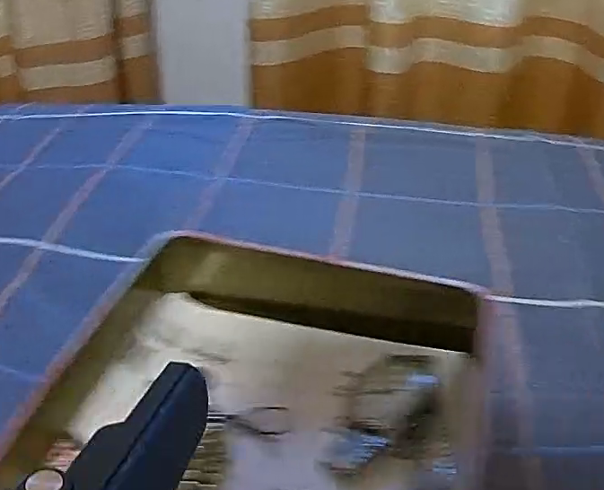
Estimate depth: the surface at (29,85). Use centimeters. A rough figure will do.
73 centimeters

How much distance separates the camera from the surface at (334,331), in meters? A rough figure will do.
0.26 meters

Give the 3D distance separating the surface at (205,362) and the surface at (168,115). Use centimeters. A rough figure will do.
27 centimeters

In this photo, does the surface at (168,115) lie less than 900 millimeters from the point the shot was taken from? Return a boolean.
true

